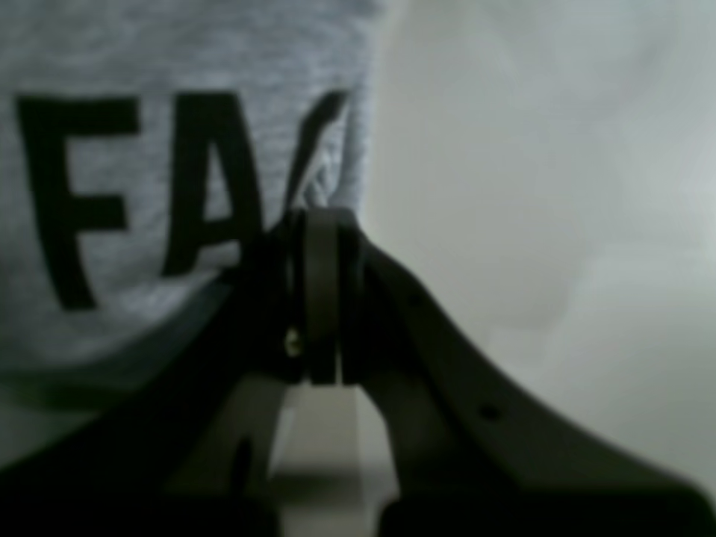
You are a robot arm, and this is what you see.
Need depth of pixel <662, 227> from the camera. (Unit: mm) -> 117 millimeters.
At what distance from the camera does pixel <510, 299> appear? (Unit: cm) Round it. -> 12 centimeters.
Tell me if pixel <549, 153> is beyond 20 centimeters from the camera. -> No.
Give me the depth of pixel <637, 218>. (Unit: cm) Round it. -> 12 centimeters.
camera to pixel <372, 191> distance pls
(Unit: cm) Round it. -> 12 centimeters.
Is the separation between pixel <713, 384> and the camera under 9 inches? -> Yes.
